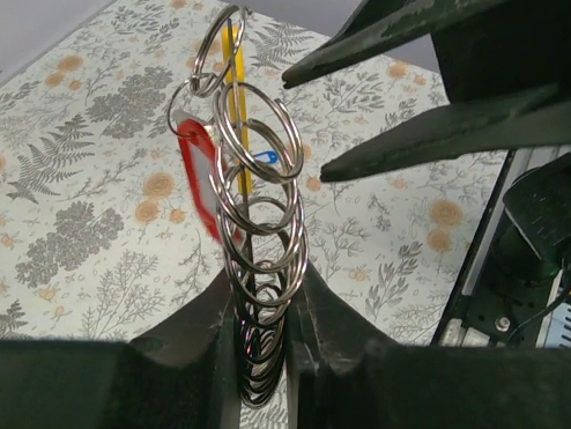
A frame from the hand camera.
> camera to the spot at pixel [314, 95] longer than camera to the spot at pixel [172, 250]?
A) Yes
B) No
A)
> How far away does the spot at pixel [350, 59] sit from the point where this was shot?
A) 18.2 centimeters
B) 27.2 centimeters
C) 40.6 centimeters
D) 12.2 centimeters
D)
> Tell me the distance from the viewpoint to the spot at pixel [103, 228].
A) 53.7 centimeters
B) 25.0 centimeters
A)
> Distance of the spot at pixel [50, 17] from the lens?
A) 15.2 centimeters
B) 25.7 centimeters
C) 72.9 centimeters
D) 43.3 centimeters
C)
